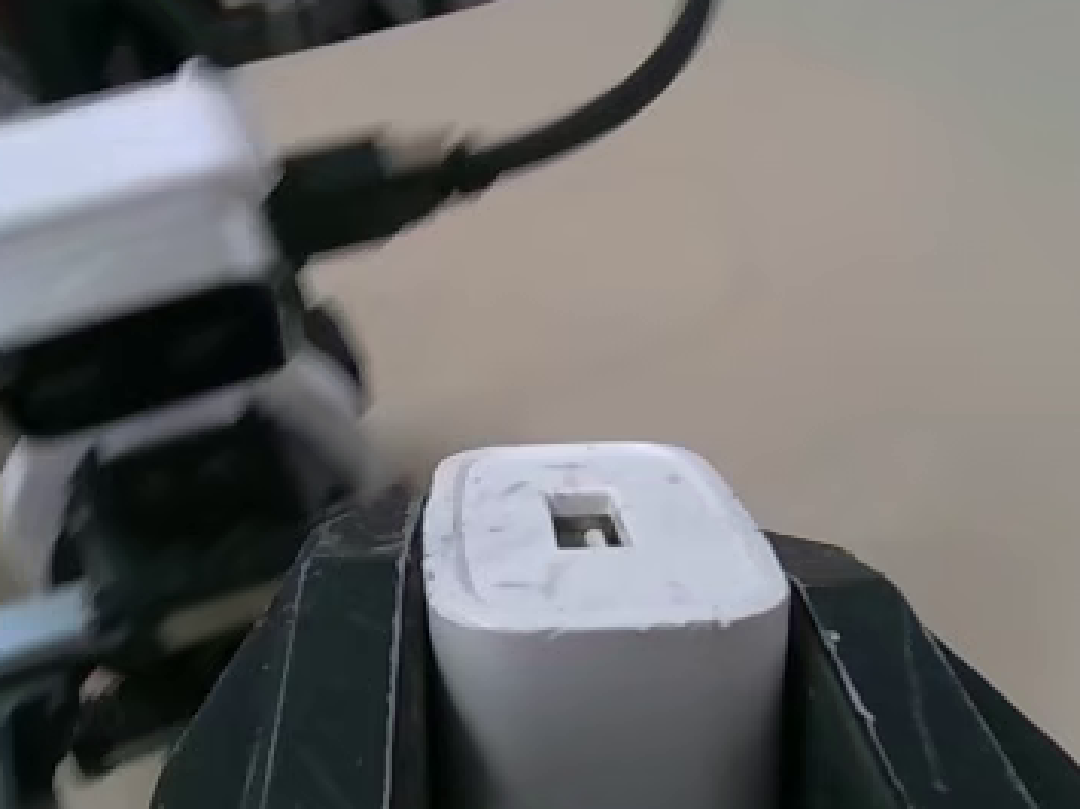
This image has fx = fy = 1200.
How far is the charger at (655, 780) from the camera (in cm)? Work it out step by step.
True size ≈ 1.8 cm
Endpoints: (482, 780), (774, 780)
Size in the image = 774 − 482 = 292 px
Depth = focal length × true size / size in the image = 1200 × 1.8 / 292 = 7.4 cm
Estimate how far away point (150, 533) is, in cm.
18.5
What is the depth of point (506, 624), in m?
0.07
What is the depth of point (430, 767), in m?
0.07
